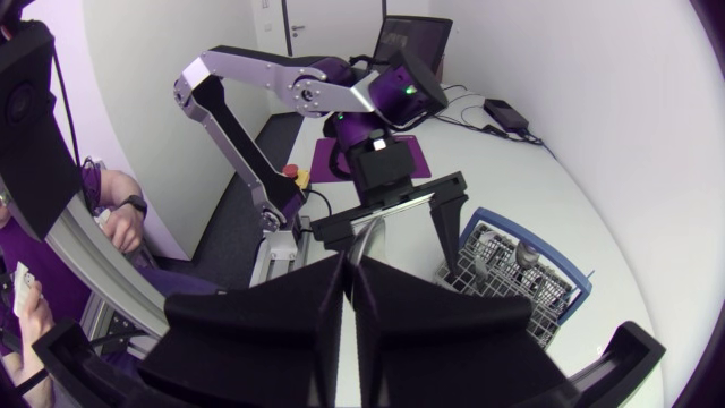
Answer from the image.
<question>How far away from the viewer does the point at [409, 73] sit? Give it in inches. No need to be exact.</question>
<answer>It's 8 inches away.</answer>
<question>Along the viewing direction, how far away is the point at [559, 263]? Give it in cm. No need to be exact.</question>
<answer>Close to 23 centimetres.</answer>
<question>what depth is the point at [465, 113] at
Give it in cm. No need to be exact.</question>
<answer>Somewhere near 105 centimetres.</answer>
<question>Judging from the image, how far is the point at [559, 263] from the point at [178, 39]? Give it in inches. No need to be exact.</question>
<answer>Looks like 72 inches.</answer>
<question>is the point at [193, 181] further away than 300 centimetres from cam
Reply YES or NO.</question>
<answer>NO</answer>
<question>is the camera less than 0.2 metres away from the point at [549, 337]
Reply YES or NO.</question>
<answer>NO</answer>
